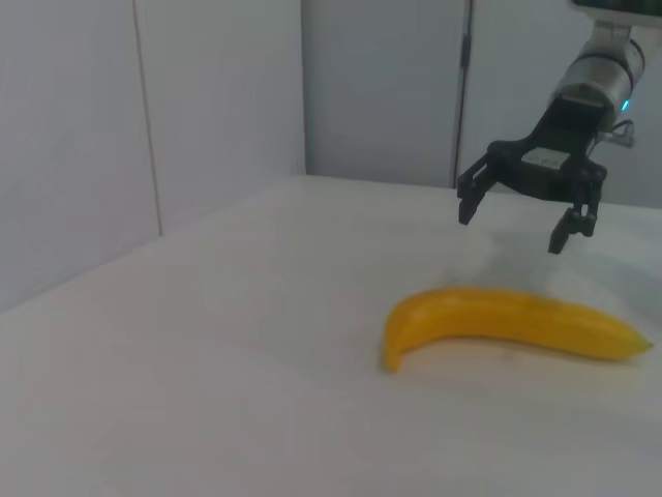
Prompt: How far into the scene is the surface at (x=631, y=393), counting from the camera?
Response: It's 40.6 centimeters away.

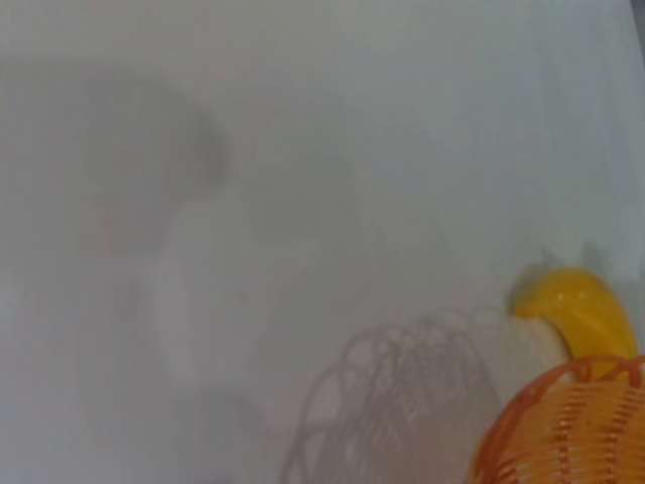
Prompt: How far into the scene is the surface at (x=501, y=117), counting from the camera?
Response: It's 38.3 centimeters away.

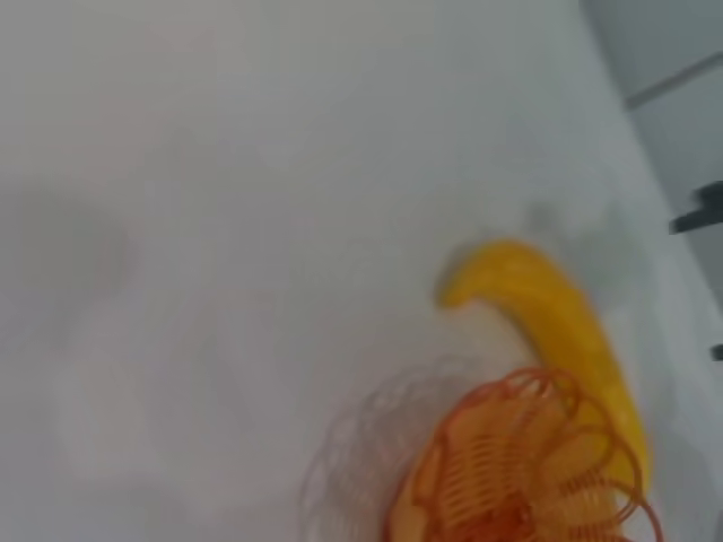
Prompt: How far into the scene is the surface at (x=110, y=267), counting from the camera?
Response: It's 22.1 centimeters away.

